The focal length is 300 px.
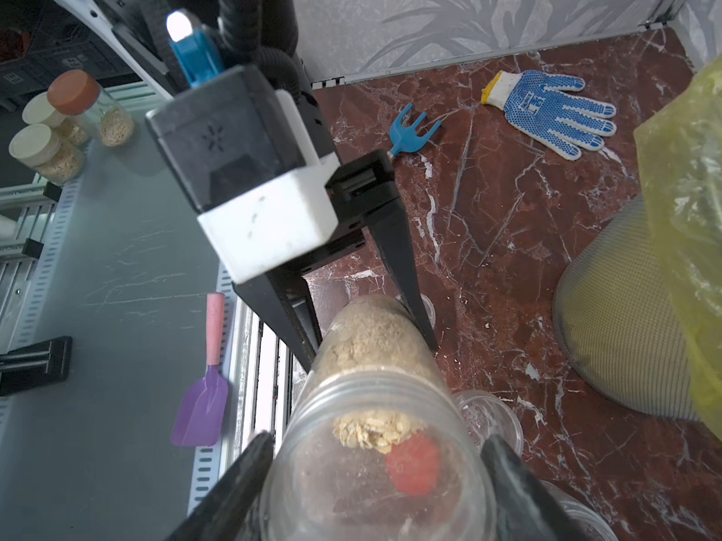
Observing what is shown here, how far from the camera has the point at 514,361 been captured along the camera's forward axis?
1.334ft

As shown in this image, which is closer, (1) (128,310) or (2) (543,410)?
(2) (543,410)

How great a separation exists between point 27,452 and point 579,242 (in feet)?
2.93

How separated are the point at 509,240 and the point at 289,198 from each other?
45.5 cm

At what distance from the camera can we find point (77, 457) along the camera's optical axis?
47.1cm

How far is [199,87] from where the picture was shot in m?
0.07

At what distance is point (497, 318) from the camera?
42.9cm

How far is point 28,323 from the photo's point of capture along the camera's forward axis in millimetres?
568

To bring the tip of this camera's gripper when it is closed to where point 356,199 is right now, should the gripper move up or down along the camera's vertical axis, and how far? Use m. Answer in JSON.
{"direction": "up", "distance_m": 0.085}

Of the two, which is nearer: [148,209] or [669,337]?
[669,337]

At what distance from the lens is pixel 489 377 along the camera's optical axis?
16.01 inches

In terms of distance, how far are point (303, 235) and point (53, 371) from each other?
0.65m

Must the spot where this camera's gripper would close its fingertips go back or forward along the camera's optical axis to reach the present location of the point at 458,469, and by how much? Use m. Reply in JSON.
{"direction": "back", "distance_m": 0.019}

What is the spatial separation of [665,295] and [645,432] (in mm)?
255

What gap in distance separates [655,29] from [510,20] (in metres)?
0.26

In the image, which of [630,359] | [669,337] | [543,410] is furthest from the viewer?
[543,410]

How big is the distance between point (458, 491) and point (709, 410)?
251 mm

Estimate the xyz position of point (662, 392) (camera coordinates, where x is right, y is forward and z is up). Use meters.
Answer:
(0.273, 0.262, -0.103)

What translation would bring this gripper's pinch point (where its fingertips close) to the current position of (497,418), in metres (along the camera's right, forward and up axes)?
(0.126, 0.189, -0.081)

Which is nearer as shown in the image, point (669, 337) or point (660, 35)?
point (669, 337)

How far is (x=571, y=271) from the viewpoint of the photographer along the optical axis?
379 millimetres

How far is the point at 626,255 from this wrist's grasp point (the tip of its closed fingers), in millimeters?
285

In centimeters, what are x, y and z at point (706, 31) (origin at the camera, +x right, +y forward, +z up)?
(60.7, 51.1, 39.0)

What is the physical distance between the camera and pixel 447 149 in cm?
53.4

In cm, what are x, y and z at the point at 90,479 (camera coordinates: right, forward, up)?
(-39.2, 45.6, -28.4)

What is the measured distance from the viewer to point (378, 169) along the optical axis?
158 millimetres

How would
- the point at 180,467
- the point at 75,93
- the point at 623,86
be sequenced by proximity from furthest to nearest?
the point at 75,93
the point at 623,86
the point at 180,467
